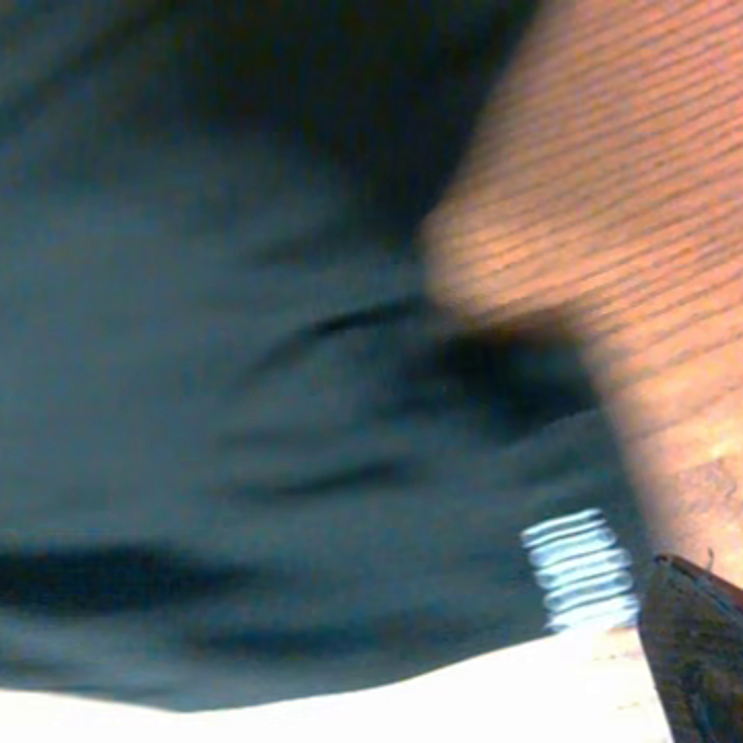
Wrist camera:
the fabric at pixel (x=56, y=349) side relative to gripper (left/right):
left
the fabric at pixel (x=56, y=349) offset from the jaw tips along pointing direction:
4.8 inches
